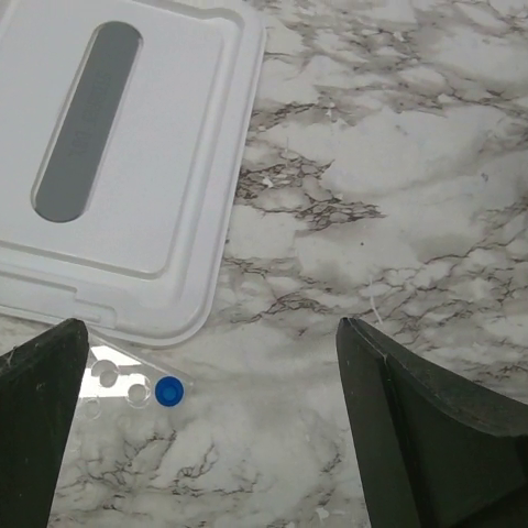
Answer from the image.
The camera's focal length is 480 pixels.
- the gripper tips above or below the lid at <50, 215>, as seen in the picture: Below
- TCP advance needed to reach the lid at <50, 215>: 5 inches
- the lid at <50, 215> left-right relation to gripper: Left
